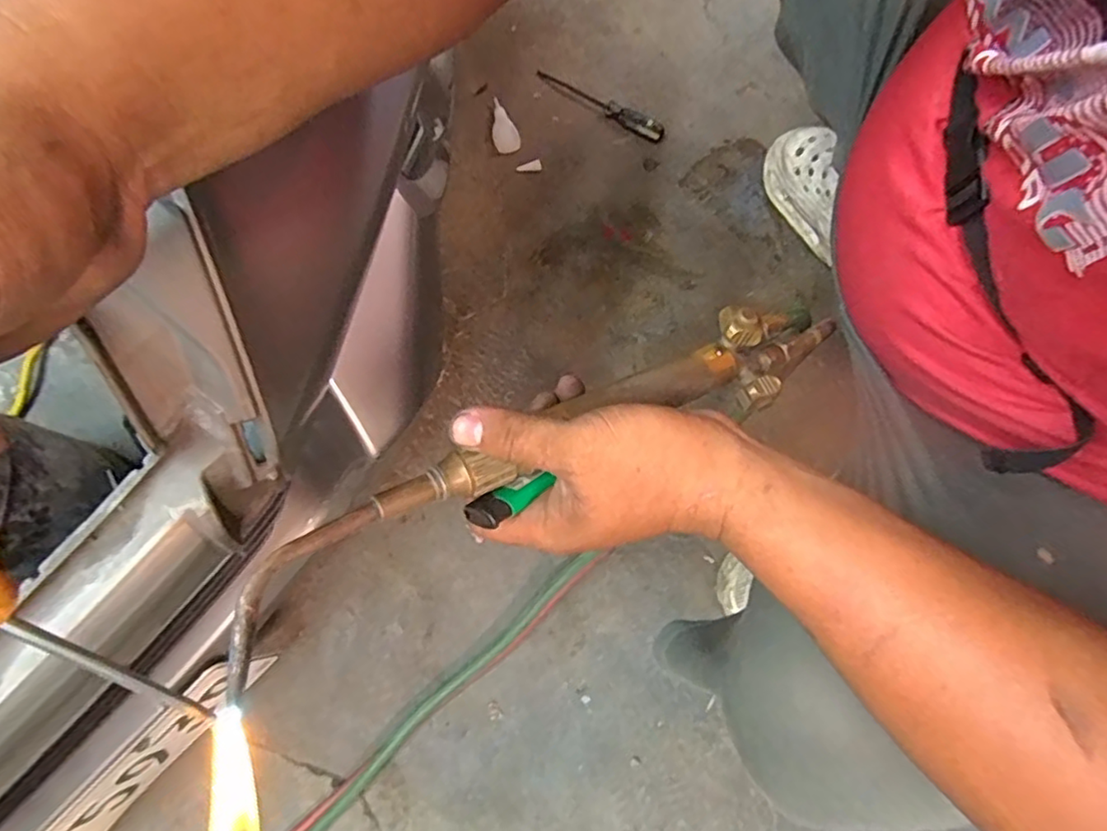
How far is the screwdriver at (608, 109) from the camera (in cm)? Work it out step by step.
Edge pixels: (535, 72), (664, 137)
Physical size across the line of sight ≈ 20.2 cm
Apparent size = √((664 - 535)² + (137 - 72)²) = 144 px
Focal length ≈ 620 px
Depth = focal length × physical size / apparent size = 620 × 20.2 / 144 = 87.0 cm
